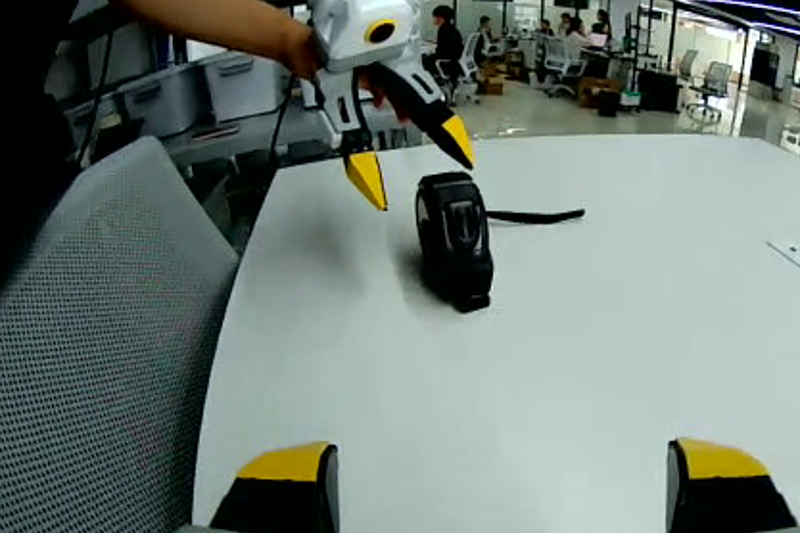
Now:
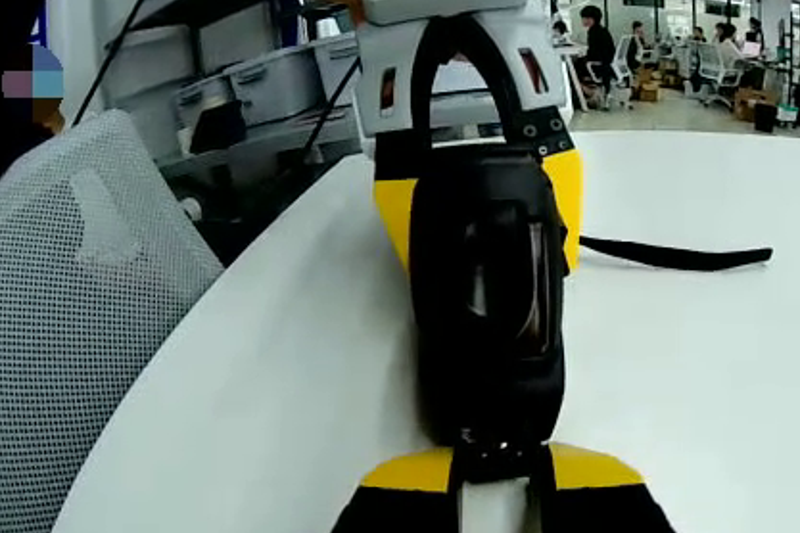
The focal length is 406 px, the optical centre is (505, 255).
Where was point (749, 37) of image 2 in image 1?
[596, 28]
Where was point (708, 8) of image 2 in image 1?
[557, 1]
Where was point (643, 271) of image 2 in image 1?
[517, 227]
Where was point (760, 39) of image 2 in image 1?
[607, 30]
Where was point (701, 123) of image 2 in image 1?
[546, 113]
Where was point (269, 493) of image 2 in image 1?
[373, 343]
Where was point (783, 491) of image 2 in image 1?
[599, 301]
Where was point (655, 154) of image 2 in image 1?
[512, 156]
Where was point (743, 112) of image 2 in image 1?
[587, 99]
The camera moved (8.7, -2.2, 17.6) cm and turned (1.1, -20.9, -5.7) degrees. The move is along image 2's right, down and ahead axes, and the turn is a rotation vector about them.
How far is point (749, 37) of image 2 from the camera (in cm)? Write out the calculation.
Same point in image 1: (596, 28)
Lens distortion: too large to triangulate
Depth ≈ 403.9 cm
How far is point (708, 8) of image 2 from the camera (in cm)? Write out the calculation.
Same point in image 1: (557, 1)
Lens distortion: too large to triangulate
Depth ≈ 466.4 cm
